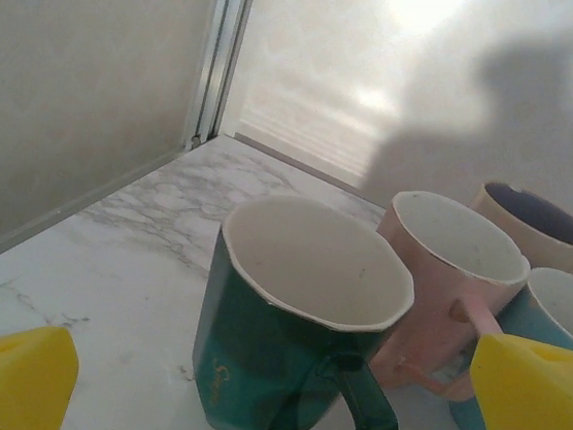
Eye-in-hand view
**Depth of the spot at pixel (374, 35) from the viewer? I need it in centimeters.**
46

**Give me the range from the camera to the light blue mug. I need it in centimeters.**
24

